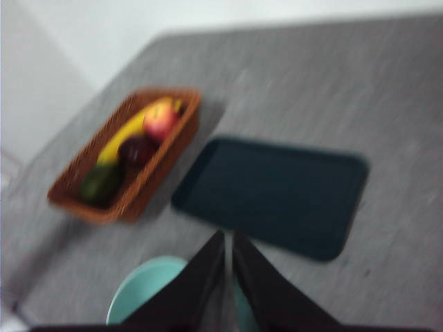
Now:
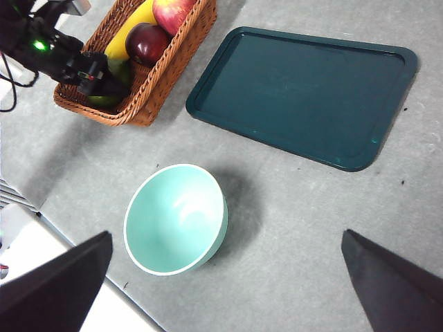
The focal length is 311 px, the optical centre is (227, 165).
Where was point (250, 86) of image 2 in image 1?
[230, 183]
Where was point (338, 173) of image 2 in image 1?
[311, 263]
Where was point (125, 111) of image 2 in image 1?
[114, 209]
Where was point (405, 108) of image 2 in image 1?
[362, 205]
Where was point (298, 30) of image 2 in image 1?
[269, 138]
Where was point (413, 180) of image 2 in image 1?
[377, 270]
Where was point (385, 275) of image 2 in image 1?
on the gripper
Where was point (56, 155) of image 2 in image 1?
[43, 249]
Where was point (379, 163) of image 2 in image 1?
[346, 254]
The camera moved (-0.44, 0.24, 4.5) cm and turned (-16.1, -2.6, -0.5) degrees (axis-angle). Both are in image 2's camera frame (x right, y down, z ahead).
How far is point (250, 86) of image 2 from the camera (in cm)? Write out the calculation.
In image 1: (230, 183)
Lens distortion: small
Without the rotation = (230, 183) rotated by (16.1, 2.6, 0.5) degrees = (245, 94)
Shift in y = 94 - 86 = 8 px, too small to triangulate
Depth ~ 43.1 cm
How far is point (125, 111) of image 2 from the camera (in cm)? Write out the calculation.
In image 1: (114, 209)
Lens distortion: small
Without the rotation = (114, 209) rotated by (16.1, 2.6, 0.5) degrees = (130, 120)
Shift in y = 120 - 111 = 9 px, too small to triangulate
Depth ~ 41.3 cm
